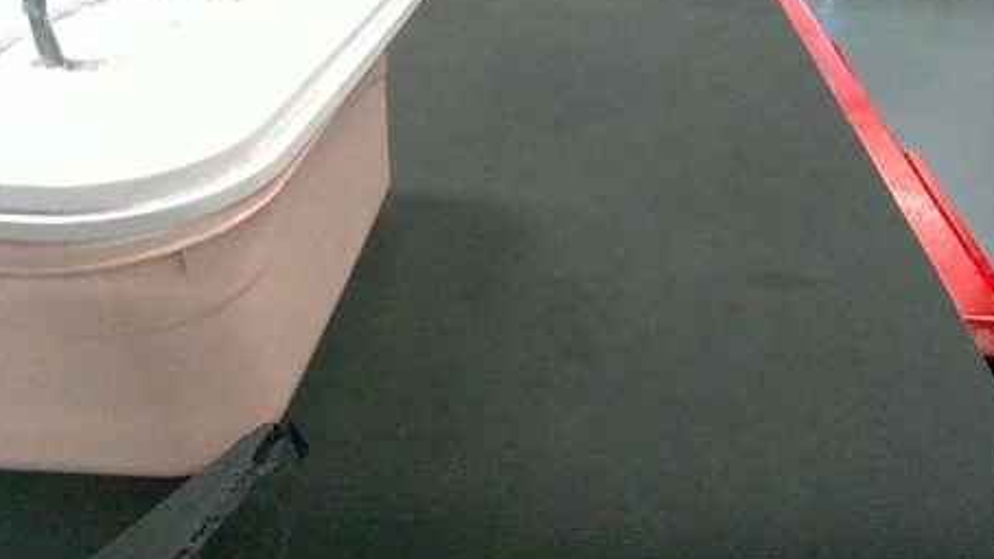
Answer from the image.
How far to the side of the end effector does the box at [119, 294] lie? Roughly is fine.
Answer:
0.17 m to the left.
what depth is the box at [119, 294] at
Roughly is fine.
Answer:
0.31 m.
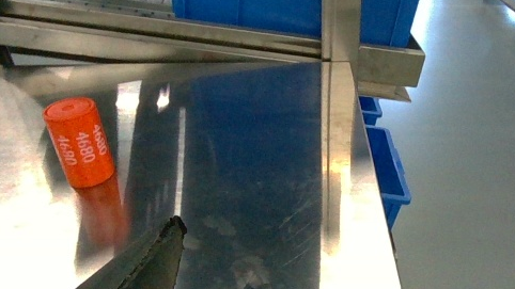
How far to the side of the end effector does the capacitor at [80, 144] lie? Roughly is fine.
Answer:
0.24 m to the left.
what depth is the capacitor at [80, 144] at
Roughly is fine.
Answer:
0.42 m.
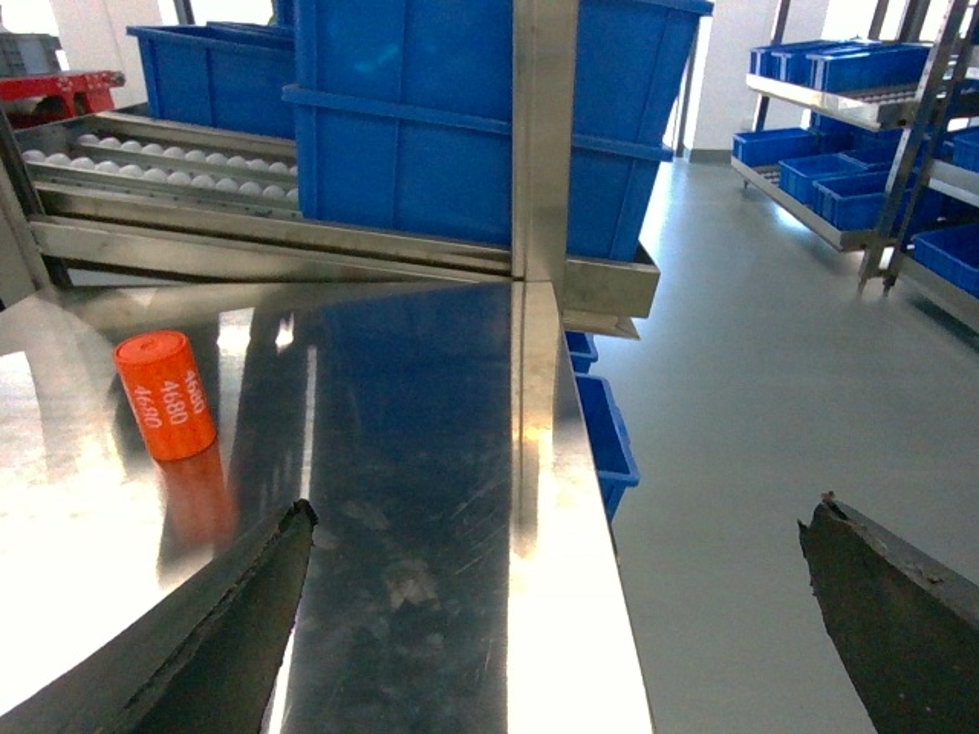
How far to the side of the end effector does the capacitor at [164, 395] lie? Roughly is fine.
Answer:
0.24 m to the left.
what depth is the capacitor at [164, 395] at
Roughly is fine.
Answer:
0.42 m.
